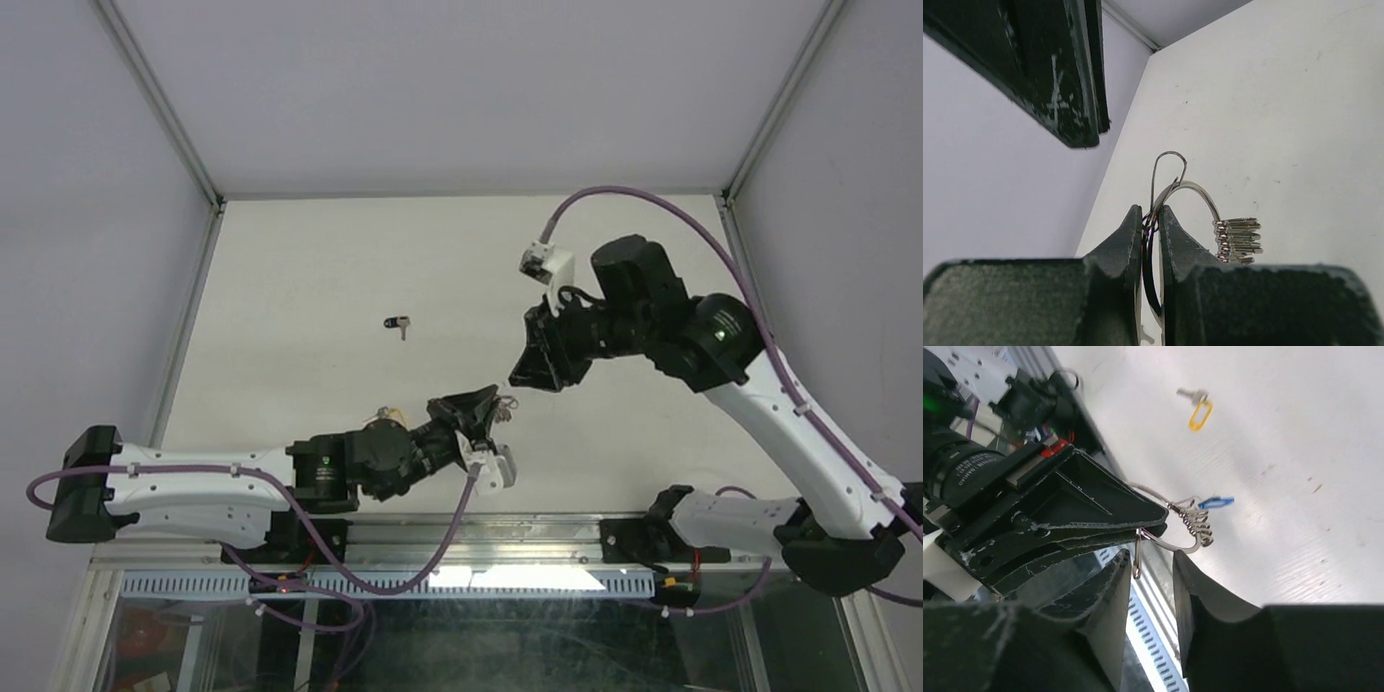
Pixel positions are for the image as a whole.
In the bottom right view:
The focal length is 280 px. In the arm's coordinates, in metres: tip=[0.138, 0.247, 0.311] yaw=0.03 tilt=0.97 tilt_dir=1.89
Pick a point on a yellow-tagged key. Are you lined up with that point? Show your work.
Yellow-tagged key: at (1198, 412)
Going straight down, the gripper lands at: (1230, 539)
Gap right in the picture: about -0.049 m
Gap up in the picture: about 0.202 m
Picture right, in the arm's axes = (cos(yaw), sin(yaw)) = (cos(0.03), sin(0.03)) = (1.000, 0.030)
Picture up, in the arm's axes = (-sin(yaw), cos(yaw)) = (-0.030, 1.000)
Move = gap right * picture right + gap up * picture up = -0.049 * (1.000, 0.030) + 0.202 * (-0.030, 1.000) = (-0.055, 0.201) m
New position = tip + move = (0.138, 0.247) + (-0.055, 0.201) = (0.083, 0.448) m
Length of the move = sqrt((-0.055)^2 + 0.201^2) = 0.208 m
Lined up (within 0.02 m)? 0.208 >= 0.02, so no
